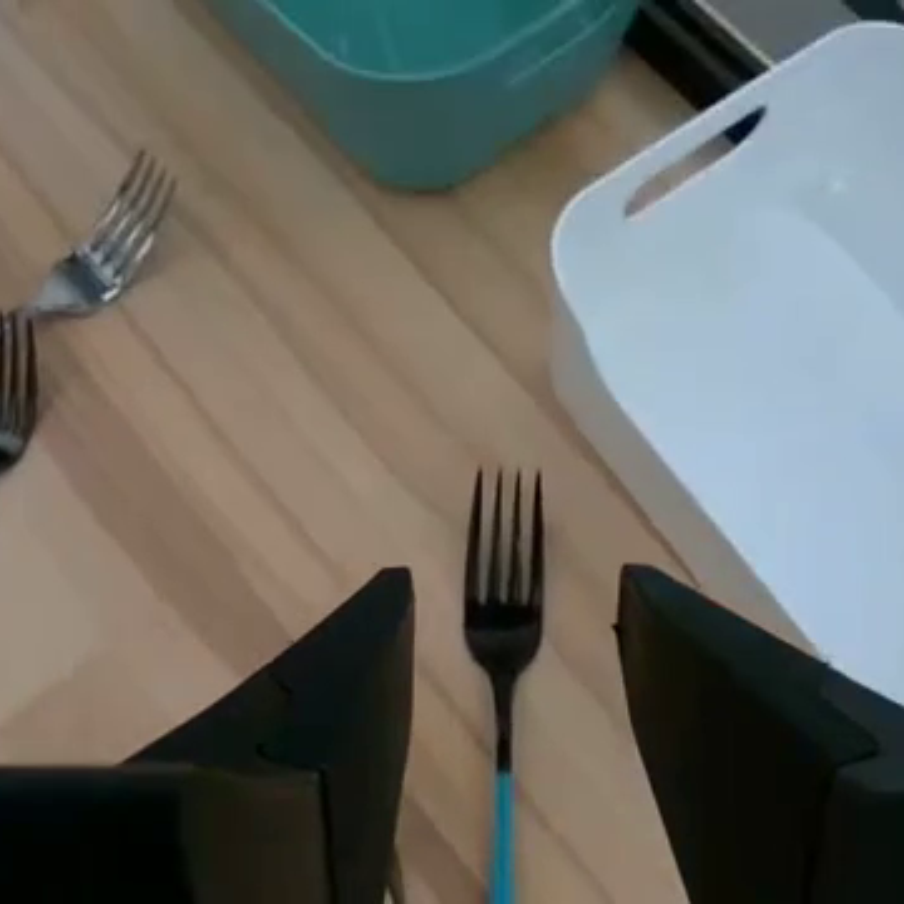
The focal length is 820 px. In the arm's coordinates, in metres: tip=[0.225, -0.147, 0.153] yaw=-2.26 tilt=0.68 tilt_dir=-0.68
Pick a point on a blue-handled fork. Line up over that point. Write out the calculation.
Blue-handled fork: pixel (500, 603)
Going straight down, the gripper lands at: (487, 672)
Offset right in the picture ~ 0.004 m
Offset up in the picture ~ 0.022 m
Picture right, in the arm's axes = (cos(yaw), sin(yaw)) = (cos(-2.26), sin(-2.26)) = (-0.636, -0.772)
Picture up, in the arm's axes = (-sin(yaw), cos(yaw)) = (0.772, -0.636)
Move = offset right * picture right + offset up * picture up = 0.004 * (-0.636, -0.772) + 0.022 * (0.772, -0.636) = (0.014, -0.017) m
Goal = tip + move = (0.225, -0.147) + (0.014, -0.017) = (0.239, -0.164) m
Length of the move = sqrt(0.014**2 + (-0.017)**2) = 0.022 m
Lined up already (within 0.02 m)? 0.022 >= 0.02, so no
